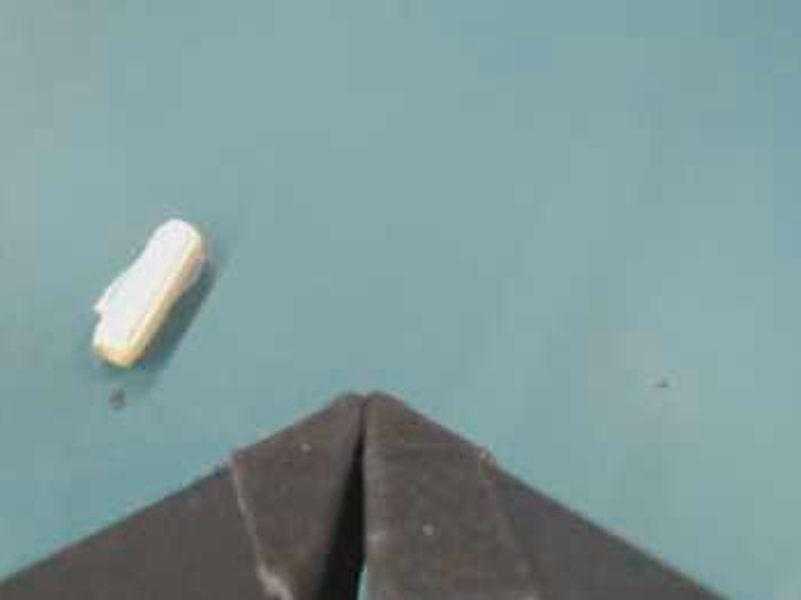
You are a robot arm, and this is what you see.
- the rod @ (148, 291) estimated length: 2.5cm.
